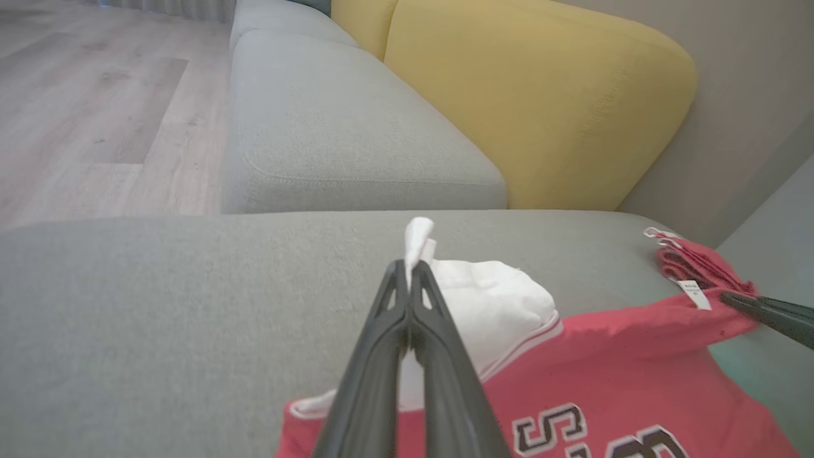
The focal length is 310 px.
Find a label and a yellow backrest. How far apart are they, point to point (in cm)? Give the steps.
Label: pixel (688, 285), depth ≈ 30.0 cm
Yellow backrest: pixel (561, 83), depth ≈ 62.2 cm
Offset in the image plane ≈ 36.8 cm
Depth offset = 62.2 - 30.0 = 32.2 cm
Total distance = sqrt(offset in the image plane^2 + depth offset^2) = sqrt(36.8^2 + 32.2^2) = 48.9 cm
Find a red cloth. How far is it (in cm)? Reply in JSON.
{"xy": [623, 387], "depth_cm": 26.9}
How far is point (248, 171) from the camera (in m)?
0.487
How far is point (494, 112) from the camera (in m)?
0.787
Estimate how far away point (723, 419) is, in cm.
26.8
